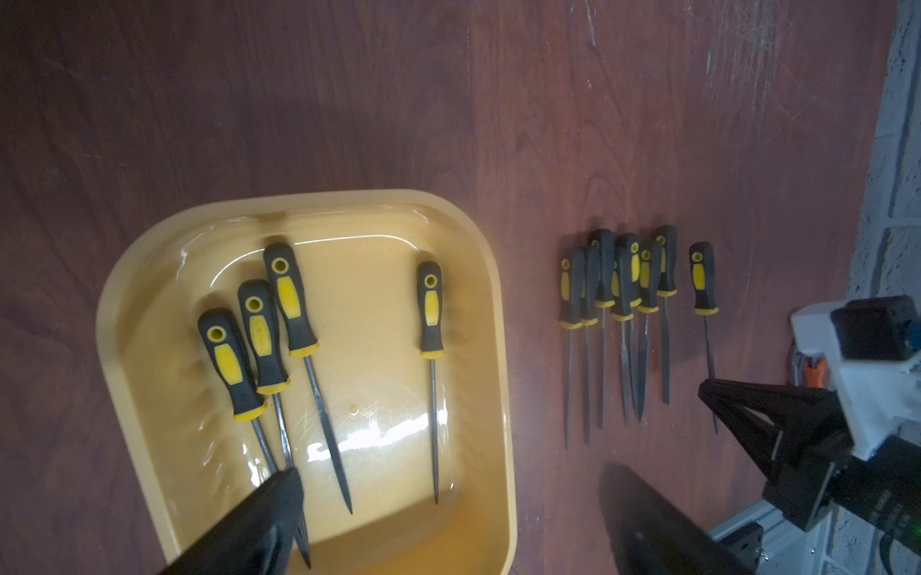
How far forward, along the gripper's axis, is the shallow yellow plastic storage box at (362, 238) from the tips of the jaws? It's 13.5 centimeters.
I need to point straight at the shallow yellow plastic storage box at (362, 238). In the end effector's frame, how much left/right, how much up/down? It's 5.8 centimeters to the left and 2.5 centimeters up in the gripper's frame.
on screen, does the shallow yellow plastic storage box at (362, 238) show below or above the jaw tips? The shallow yellow plastic storage box at (362, 238) appears above the jaw tips in the camera image.
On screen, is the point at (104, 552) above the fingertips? No.
